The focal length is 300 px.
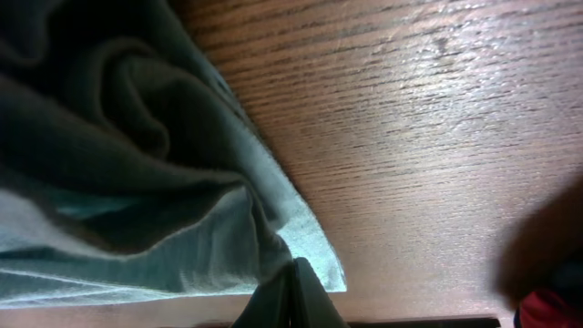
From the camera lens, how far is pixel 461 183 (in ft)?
0.307

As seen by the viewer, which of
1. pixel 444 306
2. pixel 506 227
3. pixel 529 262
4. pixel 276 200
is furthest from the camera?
pixel 444 306

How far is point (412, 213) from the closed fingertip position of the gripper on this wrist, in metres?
0.050

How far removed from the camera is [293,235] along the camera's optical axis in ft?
0.380

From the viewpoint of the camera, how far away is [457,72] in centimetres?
6.2

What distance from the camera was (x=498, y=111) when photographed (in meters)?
0.070

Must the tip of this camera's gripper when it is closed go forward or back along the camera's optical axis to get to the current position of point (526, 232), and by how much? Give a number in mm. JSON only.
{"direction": "forward", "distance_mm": 27}

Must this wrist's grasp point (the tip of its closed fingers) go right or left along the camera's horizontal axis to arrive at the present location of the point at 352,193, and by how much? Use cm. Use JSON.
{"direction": "right", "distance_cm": 2.1}

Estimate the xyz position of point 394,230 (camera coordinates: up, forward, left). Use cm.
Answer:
(-2.8, 12.0, -4.3)

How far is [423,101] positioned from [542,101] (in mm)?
28

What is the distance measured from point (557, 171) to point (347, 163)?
0.064 m

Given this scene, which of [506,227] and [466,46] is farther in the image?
[506,227]

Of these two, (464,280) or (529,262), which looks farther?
(464,280)

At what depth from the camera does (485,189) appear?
96 millimetres

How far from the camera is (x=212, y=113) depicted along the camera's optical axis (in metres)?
0.067

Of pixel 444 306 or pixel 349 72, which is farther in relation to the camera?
pixel 444 306

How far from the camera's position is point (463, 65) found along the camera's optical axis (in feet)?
0.197

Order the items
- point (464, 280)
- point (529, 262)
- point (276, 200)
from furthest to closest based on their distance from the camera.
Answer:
point (464, 280)
point (529, 262)
point (276, 200)

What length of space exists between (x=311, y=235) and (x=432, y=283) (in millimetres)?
104

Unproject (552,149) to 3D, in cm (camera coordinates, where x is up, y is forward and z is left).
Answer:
(0.4, 8.1, -7.3)

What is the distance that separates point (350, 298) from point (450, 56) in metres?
0.181

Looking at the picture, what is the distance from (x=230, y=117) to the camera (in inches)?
2.69

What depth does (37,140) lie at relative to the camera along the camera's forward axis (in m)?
0.062

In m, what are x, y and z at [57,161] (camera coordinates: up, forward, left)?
(0.000, 0.067, 0.053)

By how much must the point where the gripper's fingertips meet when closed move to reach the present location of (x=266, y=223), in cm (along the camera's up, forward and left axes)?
(1.5, 0.3, 0.7)

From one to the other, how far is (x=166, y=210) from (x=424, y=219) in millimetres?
91
